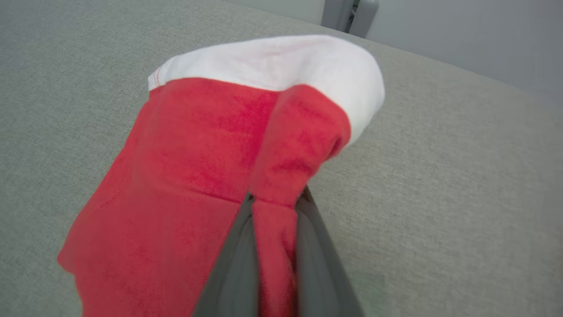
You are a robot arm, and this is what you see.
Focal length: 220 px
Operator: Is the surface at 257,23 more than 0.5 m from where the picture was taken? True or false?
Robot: false
